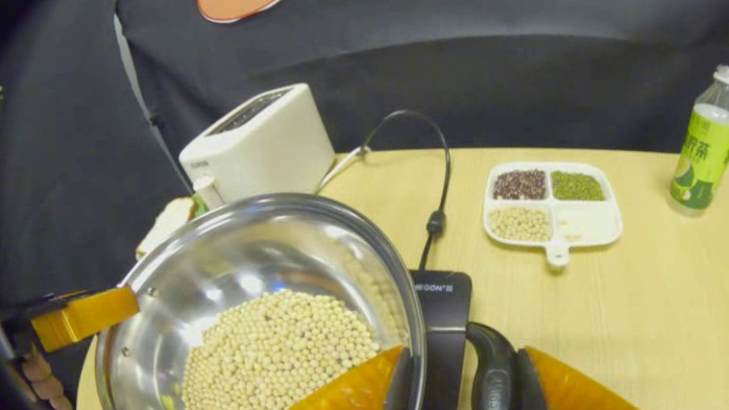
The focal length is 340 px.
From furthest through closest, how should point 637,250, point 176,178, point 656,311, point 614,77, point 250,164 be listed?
point 176,178 > point 614,77 > point 250,164 > point 637,250 > point 656,311

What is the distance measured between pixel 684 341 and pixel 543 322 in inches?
5.51

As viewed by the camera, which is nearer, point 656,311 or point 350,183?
point 656,311

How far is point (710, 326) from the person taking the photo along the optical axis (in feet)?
0.521

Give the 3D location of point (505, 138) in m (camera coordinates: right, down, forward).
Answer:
(0.259, -0.148, 0.582)

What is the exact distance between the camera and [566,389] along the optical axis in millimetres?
83

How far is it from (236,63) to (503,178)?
60.0cm

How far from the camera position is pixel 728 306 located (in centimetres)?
16.0

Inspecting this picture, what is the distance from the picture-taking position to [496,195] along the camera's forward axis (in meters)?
0.387

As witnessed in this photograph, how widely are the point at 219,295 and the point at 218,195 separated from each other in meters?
0.160

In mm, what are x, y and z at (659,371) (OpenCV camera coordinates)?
(226, 156, 158)

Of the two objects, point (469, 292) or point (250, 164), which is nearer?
point (469, 292)

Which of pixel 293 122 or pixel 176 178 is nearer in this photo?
pixel 293 122

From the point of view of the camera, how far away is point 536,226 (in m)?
0.327

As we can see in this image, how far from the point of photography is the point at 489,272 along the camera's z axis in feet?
1.024

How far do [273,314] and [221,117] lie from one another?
62.7 cm

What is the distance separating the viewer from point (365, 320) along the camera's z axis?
214 mm

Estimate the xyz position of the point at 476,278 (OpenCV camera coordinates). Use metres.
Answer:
(0.109, 0.083, 0.313)

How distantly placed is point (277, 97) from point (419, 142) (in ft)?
1.008

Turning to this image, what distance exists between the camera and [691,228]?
0.249 meters

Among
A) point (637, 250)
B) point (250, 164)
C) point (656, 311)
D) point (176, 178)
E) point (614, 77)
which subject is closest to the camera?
point (656, 311)

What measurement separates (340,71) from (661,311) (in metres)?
0.652

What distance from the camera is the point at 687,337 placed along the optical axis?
6.52 inches
